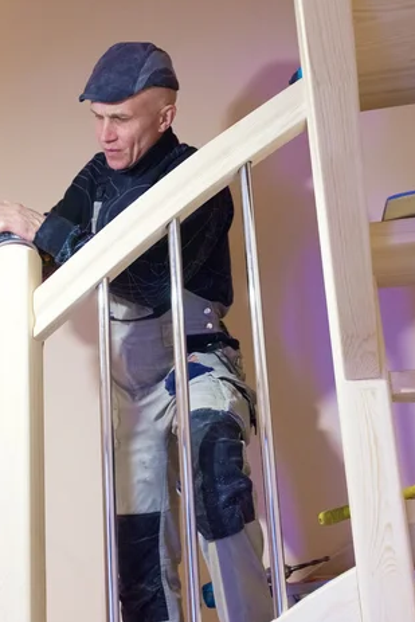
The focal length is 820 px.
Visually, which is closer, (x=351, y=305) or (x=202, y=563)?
(x=351, y=305)

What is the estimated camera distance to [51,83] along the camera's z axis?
2.17 meters

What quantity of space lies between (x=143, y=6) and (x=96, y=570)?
1.44 m

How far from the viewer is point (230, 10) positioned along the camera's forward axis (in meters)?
2.16

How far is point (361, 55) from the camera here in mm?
728

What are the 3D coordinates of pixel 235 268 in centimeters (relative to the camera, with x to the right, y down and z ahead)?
(7, -11, 201)

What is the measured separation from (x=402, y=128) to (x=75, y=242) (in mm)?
1114

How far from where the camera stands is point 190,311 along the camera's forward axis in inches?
56.5

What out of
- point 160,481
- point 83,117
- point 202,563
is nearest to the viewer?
point 160,481

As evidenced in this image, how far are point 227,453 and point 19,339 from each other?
0.35 meters

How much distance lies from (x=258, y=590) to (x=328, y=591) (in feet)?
0.91

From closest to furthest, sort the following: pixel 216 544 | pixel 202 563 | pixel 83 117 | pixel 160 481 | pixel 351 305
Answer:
pixel 351 305 < pixel 216 544 < pixel 160 481 < pixel 202 563 < pixel 83 117

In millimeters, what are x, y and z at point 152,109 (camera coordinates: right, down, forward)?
(-103, -378, 1537)

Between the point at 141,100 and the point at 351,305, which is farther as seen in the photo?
the point at 141,100

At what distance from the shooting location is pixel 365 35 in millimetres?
715

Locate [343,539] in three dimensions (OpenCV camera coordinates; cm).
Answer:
(29, 50, 180)

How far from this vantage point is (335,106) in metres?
0.68

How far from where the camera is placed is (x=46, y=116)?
215cm

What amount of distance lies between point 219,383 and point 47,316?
37 centimetres

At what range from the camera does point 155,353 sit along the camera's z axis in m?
1.48

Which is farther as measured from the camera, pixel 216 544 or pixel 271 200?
pixel 271 200

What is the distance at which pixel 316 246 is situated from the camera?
1982 millimetres

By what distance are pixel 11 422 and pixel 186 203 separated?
0.34m
